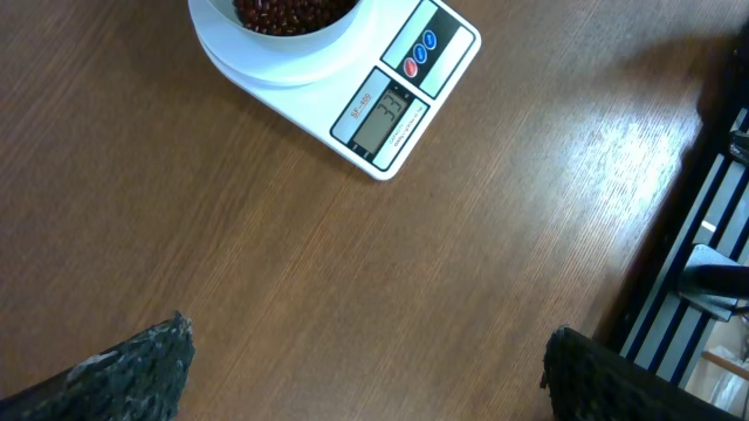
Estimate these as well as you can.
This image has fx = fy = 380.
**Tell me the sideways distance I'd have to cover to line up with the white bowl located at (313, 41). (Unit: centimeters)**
4.1 left

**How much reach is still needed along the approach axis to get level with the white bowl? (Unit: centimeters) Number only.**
20.4

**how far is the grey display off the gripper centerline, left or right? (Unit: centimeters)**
0.7 right

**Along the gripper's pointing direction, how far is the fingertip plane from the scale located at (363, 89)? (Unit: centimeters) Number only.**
24.6

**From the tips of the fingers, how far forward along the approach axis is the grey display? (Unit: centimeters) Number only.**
23.8

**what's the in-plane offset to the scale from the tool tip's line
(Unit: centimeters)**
0.9 left, then 2.5 up

